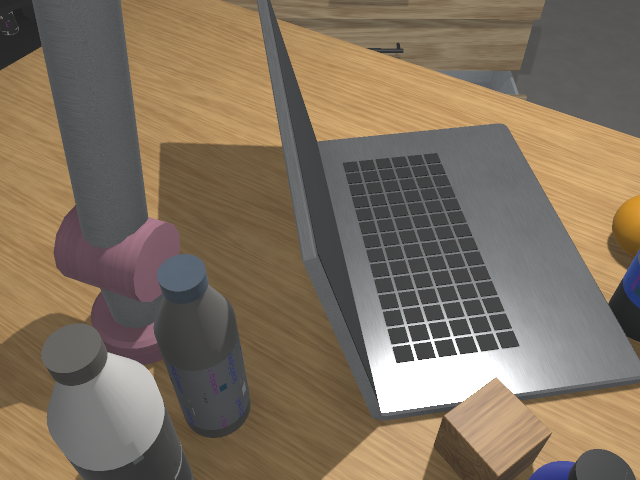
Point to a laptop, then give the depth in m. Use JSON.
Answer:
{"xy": [441, 262], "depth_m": 0.608}

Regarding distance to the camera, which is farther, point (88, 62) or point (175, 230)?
point (175, 230)

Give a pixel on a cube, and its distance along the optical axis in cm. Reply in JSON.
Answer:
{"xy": [490, 435], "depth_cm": 44.5}

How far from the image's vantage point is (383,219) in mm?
648

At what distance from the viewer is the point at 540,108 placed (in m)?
0.796

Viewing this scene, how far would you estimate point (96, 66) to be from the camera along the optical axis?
0.377m

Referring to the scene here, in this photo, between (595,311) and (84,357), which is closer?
(84,357)

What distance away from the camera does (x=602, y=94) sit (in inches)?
80.04

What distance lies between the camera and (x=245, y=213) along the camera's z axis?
2.201 ft

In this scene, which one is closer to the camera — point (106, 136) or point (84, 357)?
point (84, 357)

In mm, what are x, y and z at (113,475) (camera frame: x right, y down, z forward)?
(-123, 140, 367)

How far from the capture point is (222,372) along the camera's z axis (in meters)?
0.436

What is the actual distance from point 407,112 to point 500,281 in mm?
289

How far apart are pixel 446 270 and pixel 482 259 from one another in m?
0.039

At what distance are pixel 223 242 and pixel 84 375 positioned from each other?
0.334 m

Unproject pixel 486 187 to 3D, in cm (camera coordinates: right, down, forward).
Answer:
(18.3, -5.8, 68.0)

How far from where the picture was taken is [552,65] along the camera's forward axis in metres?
2.147

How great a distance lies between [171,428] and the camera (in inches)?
15.90
